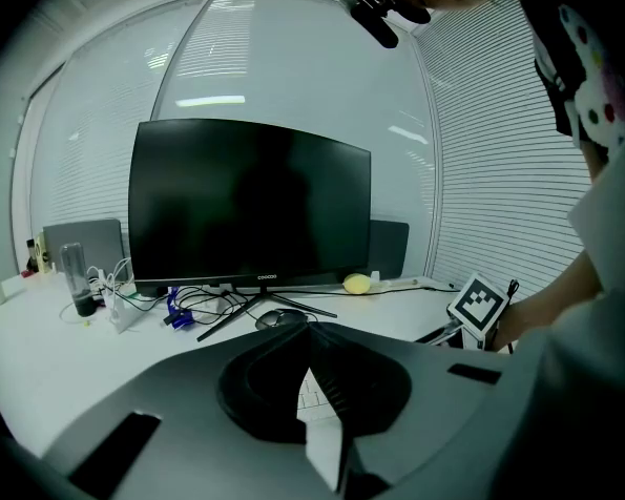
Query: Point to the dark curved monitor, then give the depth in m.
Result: x=251, y=201, 0.329 m
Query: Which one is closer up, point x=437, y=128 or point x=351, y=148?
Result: point x=351, y=148
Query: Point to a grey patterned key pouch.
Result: not in frame
